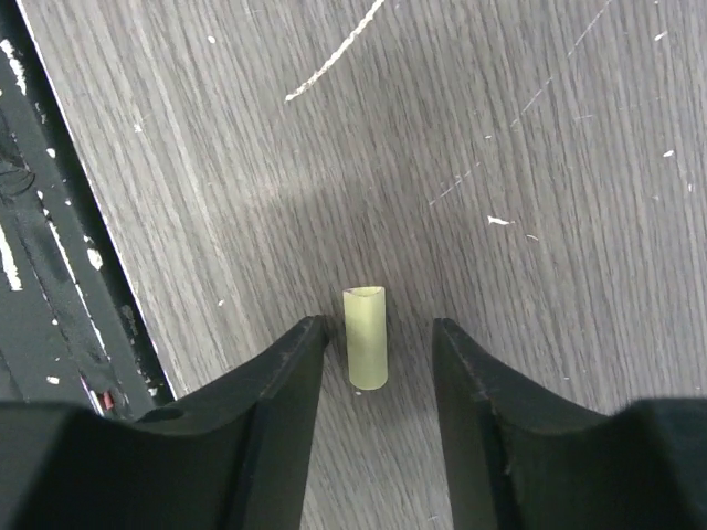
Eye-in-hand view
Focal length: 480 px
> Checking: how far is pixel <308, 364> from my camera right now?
The z-distance from the camera to pixel <308, 364> is 11.6 cm.
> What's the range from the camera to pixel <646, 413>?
Looking through the camera, pixel <646, 413> is about 3.2 cm away.
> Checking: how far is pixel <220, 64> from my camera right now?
From the viewpoint of this photo, pixel <220, 64> is 13.7 cm away.
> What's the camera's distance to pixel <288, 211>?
Pixel <288, 211> sits 14.5 cm from the camera.
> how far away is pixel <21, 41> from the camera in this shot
In this image, the depth of pixel <21, 41> is roughly 13.6 cm.
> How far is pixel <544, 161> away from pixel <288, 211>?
The real-world distance between pixel <544, 161> and pixel <288, 211> is approximately 7.9 cm.
